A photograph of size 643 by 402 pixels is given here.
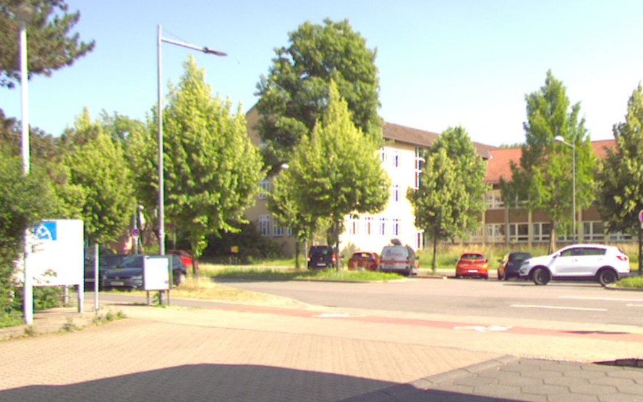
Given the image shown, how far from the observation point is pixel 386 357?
929 cm

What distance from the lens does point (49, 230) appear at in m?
15.7

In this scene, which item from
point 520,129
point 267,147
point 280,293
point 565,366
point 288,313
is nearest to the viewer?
point 565,366

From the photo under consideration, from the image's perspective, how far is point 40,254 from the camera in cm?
1557

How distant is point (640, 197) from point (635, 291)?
28.3ft

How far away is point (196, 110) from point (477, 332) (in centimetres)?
1731

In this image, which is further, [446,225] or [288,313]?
[446,225]

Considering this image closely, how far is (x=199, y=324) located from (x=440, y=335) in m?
5.10

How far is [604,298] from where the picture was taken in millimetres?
21381

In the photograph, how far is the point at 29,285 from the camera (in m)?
14.3

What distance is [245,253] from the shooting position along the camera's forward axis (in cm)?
6374

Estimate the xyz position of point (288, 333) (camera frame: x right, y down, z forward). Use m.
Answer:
(-0.53, 2.20, 12.45)

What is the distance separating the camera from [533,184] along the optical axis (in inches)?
2017

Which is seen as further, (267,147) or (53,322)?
(267,147)

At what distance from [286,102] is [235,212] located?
36.9m

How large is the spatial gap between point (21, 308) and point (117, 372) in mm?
5517

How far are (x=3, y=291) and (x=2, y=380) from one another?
5.12 metres

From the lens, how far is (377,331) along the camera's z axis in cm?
1291

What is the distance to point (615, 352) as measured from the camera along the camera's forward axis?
9360mm

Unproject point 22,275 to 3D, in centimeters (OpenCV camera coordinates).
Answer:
(-527, 133, 1405)

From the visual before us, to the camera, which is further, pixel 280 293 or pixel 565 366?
pixel 280 293

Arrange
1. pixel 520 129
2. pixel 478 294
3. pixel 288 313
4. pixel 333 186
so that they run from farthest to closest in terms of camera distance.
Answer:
pixel 520 129, pixel 333 186, pixel 478 294, pixel 288 313

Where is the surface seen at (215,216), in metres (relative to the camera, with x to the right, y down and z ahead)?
(-3.86, 0.60, 28.30)
